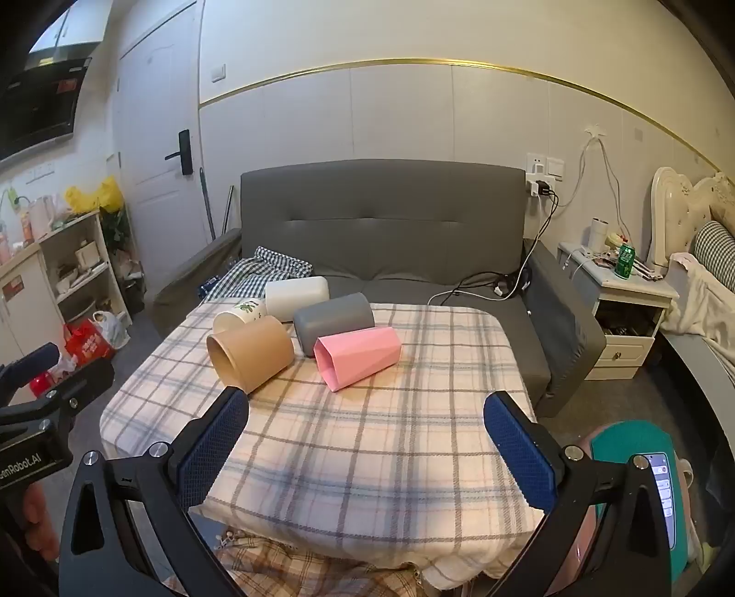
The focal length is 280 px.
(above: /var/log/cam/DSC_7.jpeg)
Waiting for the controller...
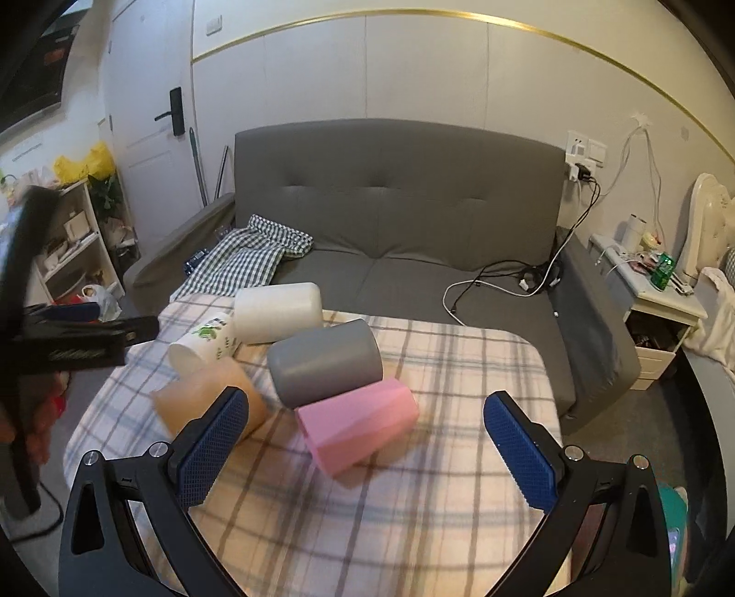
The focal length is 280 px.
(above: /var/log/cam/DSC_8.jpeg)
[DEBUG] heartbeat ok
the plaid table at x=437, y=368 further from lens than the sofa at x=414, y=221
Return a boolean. false
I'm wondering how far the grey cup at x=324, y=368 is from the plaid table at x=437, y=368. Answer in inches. 5.6 inches
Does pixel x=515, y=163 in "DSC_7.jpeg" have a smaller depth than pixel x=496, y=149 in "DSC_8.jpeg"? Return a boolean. false
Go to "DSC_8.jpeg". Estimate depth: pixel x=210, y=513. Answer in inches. 7.0 inches
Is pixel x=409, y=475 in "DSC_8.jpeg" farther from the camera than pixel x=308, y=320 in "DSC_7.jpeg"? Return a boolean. false
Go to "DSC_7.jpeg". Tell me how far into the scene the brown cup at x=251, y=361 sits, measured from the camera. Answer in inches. 12.2 inches
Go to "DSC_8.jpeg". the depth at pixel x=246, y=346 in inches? 13.8 inches
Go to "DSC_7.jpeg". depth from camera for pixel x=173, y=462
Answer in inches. 2.1 inches
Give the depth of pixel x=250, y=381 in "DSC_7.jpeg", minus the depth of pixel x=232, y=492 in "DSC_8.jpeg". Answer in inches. 4.3 inches
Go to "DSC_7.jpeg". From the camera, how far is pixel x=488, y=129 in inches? 34.0 inches
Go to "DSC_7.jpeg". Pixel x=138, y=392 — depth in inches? 12.4 inches
